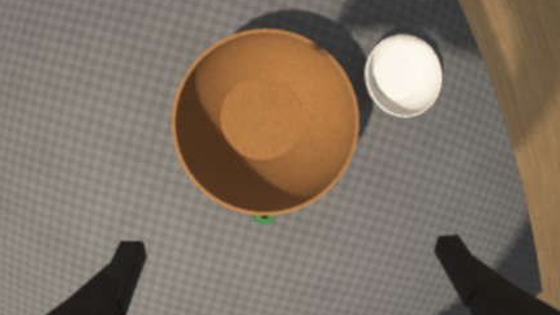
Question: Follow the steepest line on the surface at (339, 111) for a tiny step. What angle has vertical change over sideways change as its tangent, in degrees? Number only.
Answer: 66

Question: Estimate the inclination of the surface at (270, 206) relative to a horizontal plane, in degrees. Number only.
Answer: 78

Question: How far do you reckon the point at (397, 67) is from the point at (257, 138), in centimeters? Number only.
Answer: 17

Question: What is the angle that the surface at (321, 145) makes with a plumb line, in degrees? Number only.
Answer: 36

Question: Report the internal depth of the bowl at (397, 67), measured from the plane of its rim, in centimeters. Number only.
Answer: 3

